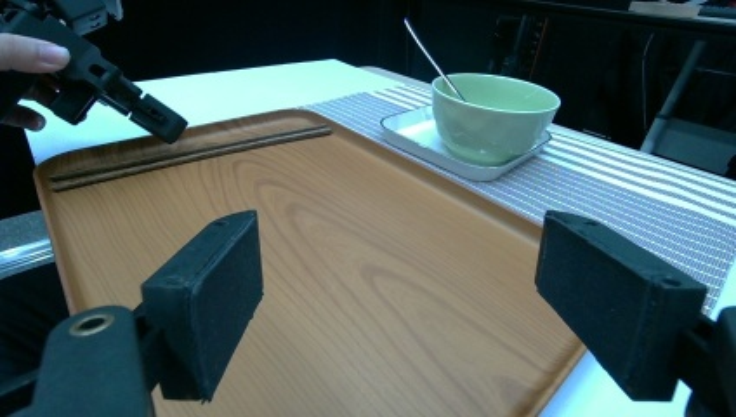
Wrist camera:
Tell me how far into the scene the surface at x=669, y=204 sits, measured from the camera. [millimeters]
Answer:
Around 328 mm.
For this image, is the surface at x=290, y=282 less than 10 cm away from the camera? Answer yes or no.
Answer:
No.
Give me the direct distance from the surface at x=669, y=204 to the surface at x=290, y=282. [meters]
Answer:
They're about 0.331 m apart.
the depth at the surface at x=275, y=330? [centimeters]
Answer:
It's 19.3 cm away.
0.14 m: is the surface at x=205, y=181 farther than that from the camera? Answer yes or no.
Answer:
Yes.
